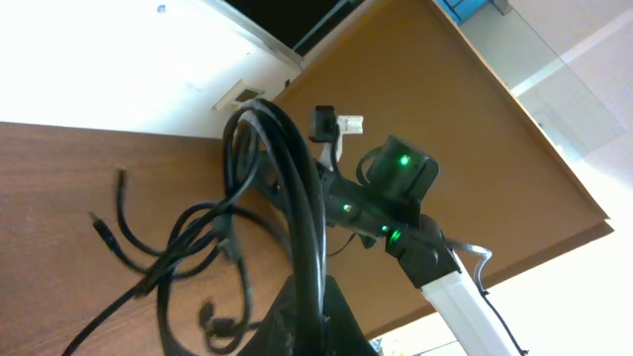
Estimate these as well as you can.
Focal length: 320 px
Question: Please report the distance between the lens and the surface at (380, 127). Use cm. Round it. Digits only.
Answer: 101

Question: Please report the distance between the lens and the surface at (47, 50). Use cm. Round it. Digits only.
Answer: 51

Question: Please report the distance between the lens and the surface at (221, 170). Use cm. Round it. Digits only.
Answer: 108

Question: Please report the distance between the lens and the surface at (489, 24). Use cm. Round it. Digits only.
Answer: 190

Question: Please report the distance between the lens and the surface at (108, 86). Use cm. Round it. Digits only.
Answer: 64

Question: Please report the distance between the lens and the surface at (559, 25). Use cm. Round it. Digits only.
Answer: 176

